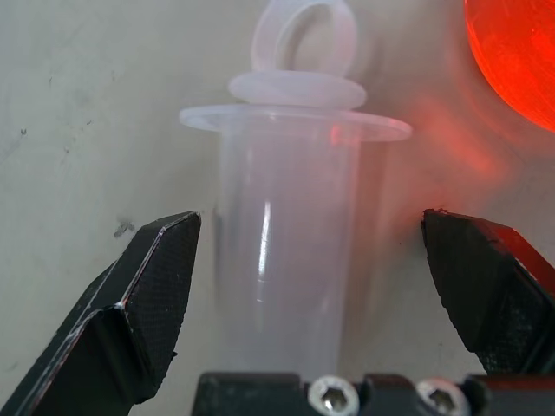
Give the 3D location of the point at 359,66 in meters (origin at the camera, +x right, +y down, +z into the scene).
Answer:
(0.025, -0.041, 0.100)

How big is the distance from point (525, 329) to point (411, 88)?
0.222 feet

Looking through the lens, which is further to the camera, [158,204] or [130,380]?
[158,204]

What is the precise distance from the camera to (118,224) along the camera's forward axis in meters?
0.120

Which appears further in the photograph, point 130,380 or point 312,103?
point 312,103

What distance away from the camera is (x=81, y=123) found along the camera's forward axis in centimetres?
12.1

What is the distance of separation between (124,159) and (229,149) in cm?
4.5

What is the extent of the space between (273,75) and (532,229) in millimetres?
85

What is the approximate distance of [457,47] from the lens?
0.317 feet

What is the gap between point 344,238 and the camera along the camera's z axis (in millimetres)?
95

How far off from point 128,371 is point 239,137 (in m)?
0.059

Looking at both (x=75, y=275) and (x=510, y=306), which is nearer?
(x=510, y=306)

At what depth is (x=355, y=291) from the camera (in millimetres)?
100

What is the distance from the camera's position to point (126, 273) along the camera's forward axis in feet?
0.212

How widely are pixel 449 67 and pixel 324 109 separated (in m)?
0.044

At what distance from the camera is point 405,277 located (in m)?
0.099

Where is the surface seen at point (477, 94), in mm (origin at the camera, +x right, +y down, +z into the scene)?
(59, -32, 97)

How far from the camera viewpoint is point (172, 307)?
0.078m

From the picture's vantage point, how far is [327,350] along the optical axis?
0.090m

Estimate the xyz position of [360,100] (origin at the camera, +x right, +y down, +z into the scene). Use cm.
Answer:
(2.6, -3.1, 10.0)
